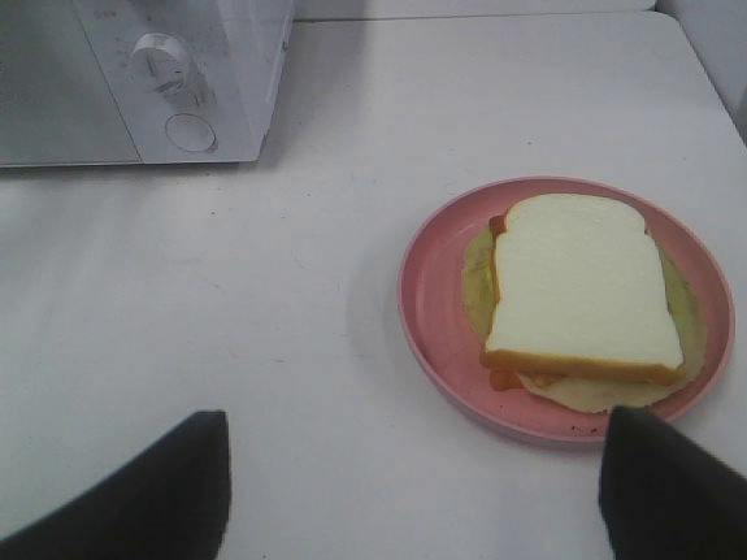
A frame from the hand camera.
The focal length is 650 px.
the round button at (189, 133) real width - 35 mm
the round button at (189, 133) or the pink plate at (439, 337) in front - The pink plate
